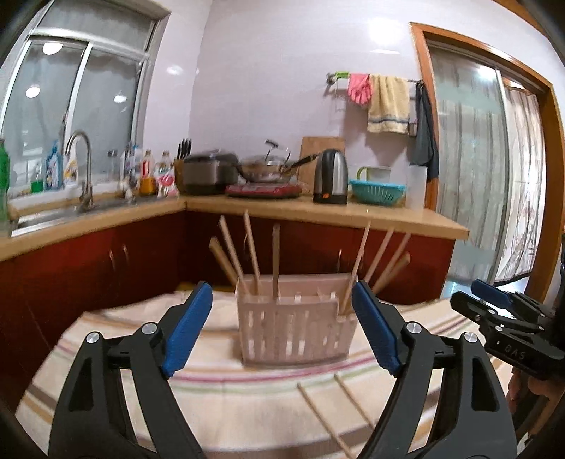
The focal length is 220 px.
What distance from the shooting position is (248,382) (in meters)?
0.270

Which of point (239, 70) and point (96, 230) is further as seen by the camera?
point (239, 70)

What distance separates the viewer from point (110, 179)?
101.4 centimetres

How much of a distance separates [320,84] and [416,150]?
689 millimetres

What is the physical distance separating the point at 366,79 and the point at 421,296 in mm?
1095

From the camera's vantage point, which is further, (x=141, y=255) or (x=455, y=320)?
(x=141, y=255)

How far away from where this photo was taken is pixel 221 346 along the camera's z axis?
34.4 centimetres

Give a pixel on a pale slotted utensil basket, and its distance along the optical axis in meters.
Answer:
(293, 328), 0.279 meters

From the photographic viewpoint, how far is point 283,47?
3.689ft

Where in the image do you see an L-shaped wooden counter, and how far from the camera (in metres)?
[353, 212], 0.720 metres

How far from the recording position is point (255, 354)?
0.293m

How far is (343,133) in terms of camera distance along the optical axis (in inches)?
45.15

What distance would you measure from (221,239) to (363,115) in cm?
102.3

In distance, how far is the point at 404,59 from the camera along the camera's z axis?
881 millimetres

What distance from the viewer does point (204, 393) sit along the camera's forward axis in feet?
0.772

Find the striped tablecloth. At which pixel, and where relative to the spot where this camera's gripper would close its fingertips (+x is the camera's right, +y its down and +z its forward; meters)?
[219, 399], offset (-0.090, 0.211, 0.099)

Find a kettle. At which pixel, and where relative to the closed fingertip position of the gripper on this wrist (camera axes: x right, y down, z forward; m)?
(330,180), offset (0.187, -0.220, 0.693)

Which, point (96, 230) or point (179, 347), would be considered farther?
point (96, 230)

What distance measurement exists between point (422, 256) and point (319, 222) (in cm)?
37.7

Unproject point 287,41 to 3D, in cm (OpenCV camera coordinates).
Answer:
(3.1, -130.1, 110.4)

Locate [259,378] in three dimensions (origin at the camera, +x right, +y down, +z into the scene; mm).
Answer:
(-36, 235, 280)
